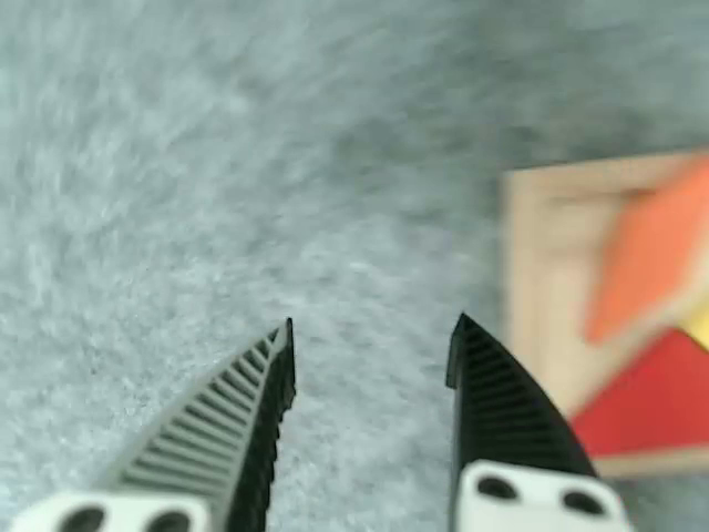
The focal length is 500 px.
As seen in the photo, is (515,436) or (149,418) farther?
(149,418)

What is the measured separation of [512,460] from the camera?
3.13 inches

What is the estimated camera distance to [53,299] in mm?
181

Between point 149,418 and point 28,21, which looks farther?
point 149,418

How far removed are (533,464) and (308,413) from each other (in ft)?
0.403

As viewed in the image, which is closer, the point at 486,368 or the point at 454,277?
the point at 486,368

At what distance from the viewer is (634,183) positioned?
160 millimetres

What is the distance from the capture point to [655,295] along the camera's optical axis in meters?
0.168

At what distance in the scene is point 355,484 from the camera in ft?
0.657

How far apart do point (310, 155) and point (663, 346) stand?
0.139 m

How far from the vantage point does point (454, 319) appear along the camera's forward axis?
178 millimetres

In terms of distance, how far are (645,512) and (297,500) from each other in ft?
0.477

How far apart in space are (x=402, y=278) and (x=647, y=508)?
0.148 m

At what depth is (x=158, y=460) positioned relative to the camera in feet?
0.260

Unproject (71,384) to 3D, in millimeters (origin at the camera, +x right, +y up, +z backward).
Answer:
(-103, -47, -191)

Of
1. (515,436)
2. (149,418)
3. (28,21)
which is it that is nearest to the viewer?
(515,436)

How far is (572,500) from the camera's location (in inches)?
2.83

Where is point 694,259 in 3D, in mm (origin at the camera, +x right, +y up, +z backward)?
(114, 0, -164)

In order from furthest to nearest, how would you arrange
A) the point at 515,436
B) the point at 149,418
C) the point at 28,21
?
the point at 149,418 > the point at 28,21 > the point at 515,436

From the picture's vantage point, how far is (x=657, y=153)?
6.87 inches

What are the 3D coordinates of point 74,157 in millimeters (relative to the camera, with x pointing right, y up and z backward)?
(-88, 34, -166)

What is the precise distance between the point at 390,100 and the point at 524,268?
0.071 m

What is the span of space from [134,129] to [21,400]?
11.8 centimetres
